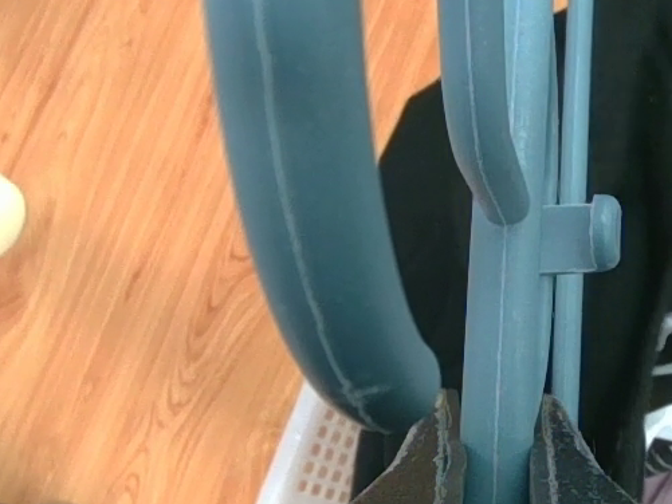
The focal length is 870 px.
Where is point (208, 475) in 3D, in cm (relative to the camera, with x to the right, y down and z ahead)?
(-8.4, 15.2, 60.8)

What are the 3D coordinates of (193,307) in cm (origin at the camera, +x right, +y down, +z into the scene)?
(-9.8, 4.1, 65.3)

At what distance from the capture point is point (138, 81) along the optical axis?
0.738m

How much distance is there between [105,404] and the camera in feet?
2.141

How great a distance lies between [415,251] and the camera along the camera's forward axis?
16.60 inches

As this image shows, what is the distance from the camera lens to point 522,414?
11.7 centimetres

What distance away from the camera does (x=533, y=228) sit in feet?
0.415

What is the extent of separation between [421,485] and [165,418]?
21.88 inches

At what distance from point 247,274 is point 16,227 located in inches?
15.56

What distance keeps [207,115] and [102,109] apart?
3.60 inches

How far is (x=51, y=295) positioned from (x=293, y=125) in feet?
2.177

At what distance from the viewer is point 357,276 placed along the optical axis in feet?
0.256

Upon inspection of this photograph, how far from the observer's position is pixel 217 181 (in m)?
0.683

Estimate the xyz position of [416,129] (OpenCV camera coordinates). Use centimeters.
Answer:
(4.3, -6.3, 45.7)

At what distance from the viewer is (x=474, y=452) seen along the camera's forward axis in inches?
4.39

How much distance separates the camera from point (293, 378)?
0.610 meters

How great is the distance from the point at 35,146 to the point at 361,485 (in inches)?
16.94

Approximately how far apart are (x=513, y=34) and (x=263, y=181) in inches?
2.50
